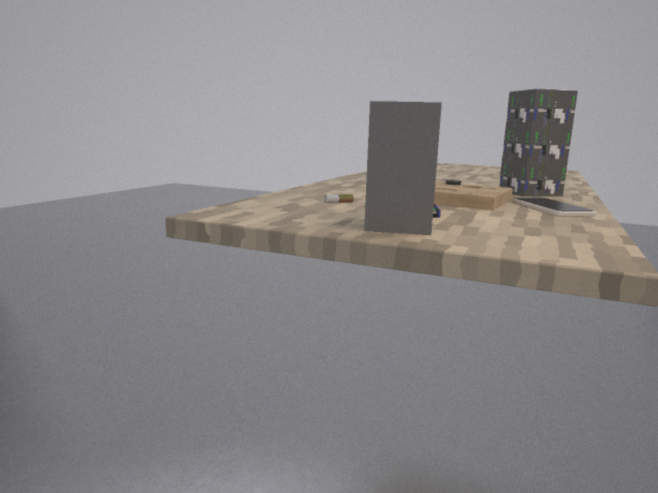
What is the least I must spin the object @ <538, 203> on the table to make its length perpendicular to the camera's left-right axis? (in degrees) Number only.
10
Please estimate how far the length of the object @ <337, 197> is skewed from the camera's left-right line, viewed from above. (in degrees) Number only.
19
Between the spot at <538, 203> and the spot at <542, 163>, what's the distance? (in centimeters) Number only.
17.3
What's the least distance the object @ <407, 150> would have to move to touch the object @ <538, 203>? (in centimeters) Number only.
22.6
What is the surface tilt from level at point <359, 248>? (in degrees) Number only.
89
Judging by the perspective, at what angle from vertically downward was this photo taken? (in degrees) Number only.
76
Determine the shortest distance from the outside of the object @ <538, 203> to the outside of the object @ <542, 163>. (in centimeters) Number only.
6.2
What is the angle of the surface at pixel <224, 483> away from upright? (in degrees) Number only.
90
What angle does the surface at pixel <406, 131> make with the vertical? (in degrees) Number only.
0
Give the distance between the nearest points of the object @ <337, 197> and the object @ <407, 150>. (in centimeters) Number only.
13.3
